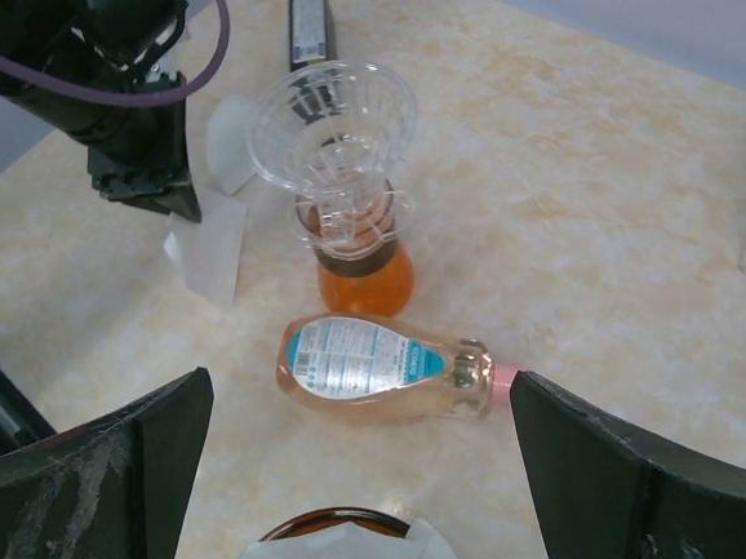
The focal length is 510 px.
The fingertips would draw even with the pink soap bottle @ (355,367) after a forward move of 14.3 cm.
